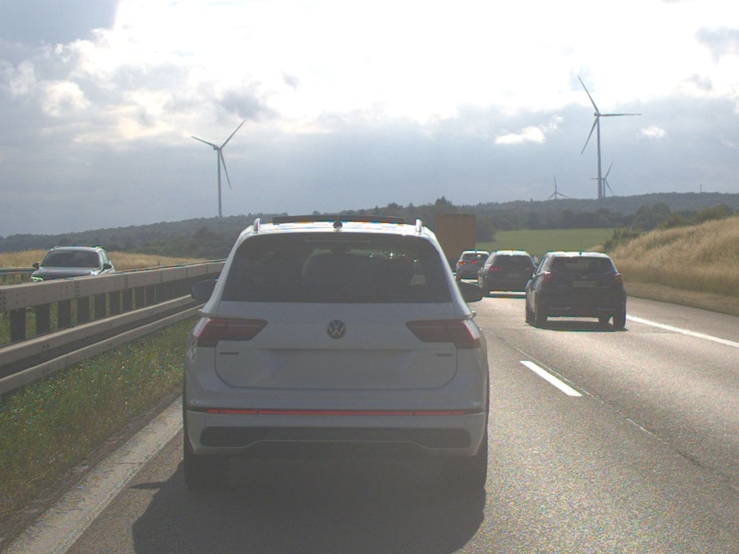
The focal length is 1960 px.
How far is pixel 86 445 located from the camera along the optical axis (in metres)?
14.0

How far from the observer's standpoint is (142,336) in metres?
20.6

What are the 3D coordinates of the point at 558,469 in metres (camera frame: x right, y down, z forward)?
(1.28, 1.30, 13.32)

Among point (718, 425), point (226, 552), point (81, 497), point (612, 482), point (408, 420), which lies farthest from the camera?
point (718, 425)

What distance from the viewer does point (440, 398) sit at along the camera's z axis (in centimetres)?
1102

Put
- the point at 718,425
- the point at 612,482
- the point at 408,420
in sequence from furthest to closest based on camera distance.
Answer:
the point at 718,425 → the point at 612,482 → the point at 408,420

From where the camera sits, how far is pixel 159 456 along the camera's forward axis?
1383cm

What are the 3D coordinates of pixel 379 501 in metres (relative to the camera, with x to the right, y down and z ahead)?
(0.06, 1.30, 11.43)

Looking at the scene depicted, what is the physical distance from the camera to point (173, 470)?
43.0 ft

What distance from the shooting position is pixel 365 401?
1098 cm

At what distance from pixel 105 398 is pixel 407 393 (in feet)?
17.1

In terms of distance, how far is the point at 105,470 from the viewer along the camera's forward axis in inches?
510

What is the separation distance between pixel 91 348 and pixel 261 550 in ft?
26.1

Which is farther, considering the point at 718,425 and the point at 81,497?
the point at 718,425

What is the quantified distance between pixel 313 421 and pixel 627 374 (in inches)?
497

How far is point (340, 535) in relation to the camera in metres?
10.4

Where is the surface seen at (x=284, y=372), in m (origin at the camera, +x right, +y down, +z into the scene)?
(-0.47, 0.52, 10.80)

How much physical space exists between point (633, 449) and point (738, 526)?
151 inches

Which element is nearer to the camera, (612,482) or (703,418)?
(612,482)

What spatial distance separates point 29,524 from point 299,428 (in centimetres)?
157

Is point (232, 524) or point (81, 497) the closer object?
point (232, 524)

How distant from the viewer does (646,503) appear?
37.6 ft

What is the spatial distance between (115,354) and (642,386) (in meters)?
5.81
